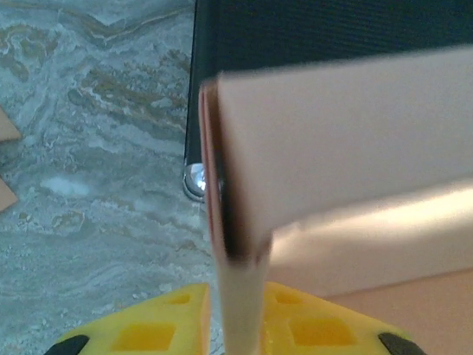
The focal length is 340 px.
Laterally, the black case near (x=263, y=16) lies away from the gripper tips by two centimetres to the right.
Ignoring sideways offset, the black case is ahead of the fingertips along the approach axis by nineteen centimetres.
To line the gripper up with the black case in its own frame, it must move seven centimetres up.
